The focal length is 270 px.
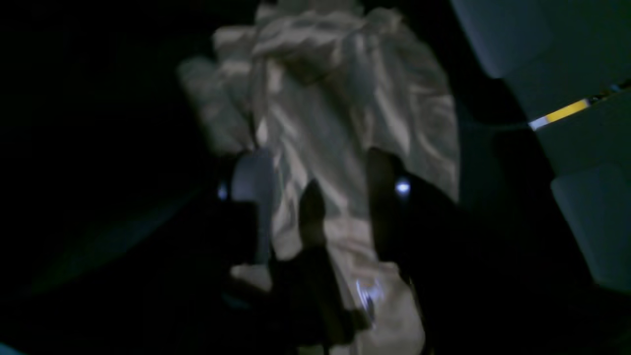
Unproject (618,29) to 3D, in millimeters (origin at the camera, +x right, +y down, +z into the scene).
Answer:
(428, -210, 370)

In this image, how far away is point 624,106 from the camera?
0.407 m

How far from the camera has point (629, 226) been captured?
19.01 inches

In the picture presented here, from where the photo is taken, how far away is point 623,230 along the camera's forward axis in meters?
0.490

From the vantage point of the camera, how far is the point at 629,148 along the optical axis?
43.0cm

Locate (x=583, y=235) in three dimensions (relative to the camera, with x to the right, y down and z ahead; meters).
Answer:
(0.523, 0.112, 0.520)

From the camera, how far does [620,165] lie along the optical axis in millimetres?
452

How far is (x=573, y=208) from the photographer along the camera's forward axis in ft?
1.702

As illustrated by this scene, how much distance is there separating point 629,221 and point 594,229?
0.051 metres

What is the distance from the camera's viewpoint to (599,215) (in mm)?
503

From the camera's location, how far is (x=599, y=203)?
0.498 metres

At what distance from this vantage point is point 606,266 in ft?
1.657

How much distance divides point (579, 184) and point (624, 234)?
0.121 m

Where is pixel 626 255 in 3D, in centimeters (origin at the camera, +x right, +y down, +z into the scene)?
(58.0, 14.4, 49.2)
